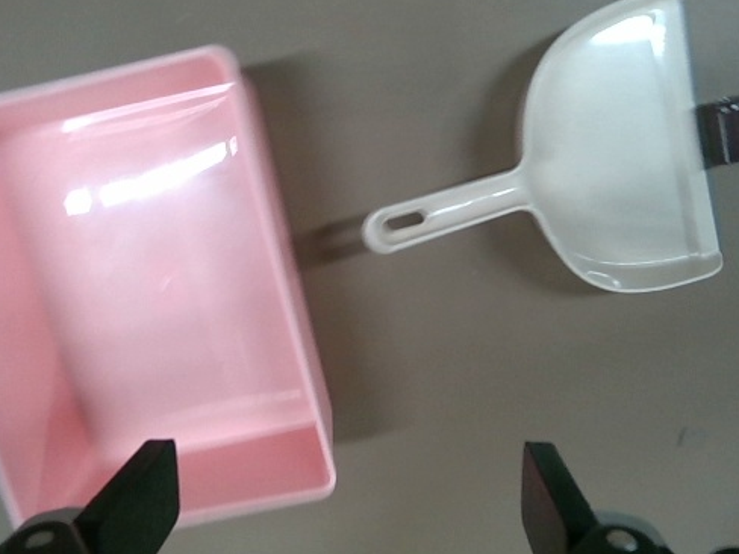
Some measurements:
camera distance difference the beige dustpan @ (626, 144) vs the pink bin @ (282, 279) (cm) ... 6.8
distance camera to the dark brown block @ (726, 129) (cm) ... 46.4
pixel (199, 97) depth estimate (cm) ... 47.0
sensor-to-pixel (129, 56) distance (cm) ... 46.6
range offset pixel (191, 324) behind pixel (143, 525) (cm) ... 37.5
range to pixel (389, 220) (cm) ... 48.7
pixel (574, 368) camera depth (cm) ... 51.7
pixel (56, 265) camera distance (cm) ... 50.0
